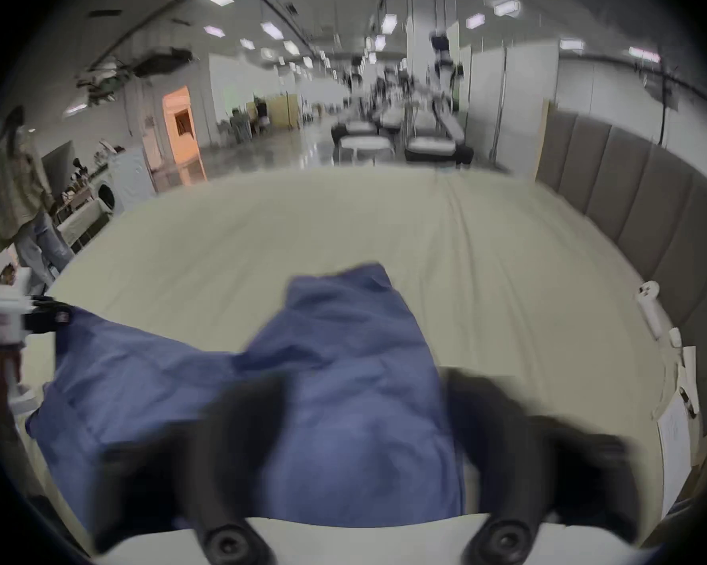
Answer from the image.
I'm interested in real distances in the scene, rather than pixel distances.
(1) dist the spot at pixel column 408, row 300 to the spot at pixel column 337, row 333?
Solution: Taking depth into account, the spot at pixel column 408, row 300 and the spot at pixel column 337, row 333 are 4 inches apart.
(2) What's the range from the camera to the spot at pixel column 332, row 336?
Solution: From the viewpoint of this photo, the spot at pixel column 332, row 336 is 9 inches away.
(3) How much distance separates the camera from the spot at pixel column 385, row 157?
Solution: The camera is separated from the spot at pixel column 385, row 157 by 46 inches.
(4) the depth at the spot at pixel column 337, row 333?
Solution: The z-distance from the camera to the spot at pixel column 337, row 333 is 9 inches.
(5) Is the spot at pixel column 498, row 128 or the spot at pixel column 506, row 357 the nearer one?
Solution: Measured from the camera, the closer of the spot at pixel column 498, row 128 and the spot at pixel column 506, row 357 is the spot at pixel column 506, row 357.
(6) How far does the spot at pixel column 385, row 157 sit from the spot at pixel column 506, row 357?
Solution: The 3D distance between the spot at pixel column 506, row 357 and the spot at pixel column 385, row 157 comes to 50 inches.
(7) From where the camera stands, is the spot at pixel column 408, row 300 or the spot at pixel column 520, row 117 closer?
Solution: Looking at the spot at pixel column 408, row 300 and the spot at pixel column 520, row 117, the camera sits closer to the spot at pixel column 408, row 300.
